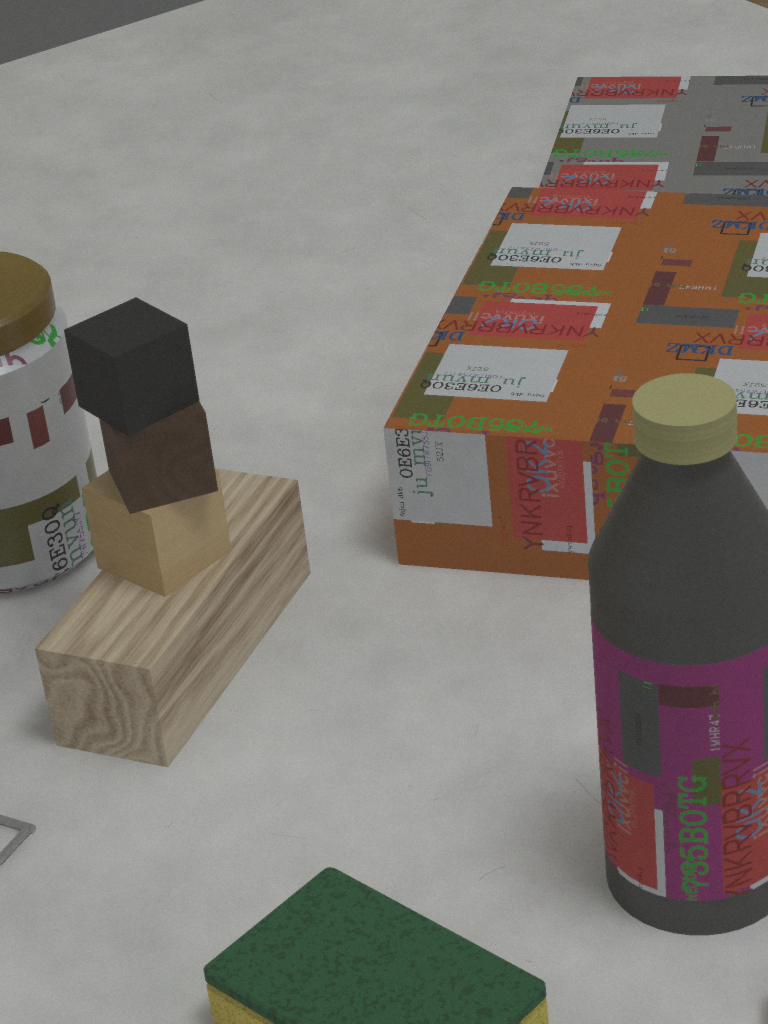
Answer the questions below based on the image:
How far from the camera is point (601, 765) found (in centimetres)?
73.7

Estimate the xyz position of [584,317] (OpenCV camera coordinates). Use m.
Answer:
(0.083, -0.081, 0.959)

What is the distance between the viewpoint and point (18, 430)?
2.969ft

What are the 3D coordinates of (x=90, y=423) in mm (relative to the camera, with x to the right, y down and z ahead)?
(-134, -40, 1057)

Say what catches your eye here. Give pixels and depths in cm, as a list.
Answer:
- cube [162,460]: 83.0 cm

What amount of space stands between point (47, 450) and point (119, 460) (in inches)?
3.96

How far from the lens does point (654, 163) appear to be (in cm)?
120.1

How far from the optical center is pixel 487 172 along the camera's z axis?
48.91 inches

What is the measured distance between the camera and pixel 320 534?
961mm

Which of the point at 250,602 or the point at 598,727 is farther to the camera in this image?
the point at 250,602

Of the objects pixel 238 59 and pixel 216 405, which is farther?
pixel 238 59

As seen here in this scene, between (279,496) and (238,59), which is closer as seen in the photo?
(279,496)

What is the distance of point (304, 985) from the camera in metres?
0.71

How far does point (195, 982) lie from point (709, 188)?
1.880 feet

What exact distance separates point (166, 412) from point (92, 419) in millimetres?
242

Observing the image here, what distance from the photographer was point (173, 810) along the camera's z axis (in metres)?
0.82

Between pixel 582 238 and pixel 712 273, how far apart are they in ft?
0.22

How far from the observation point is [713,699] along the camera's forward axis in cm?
69.1
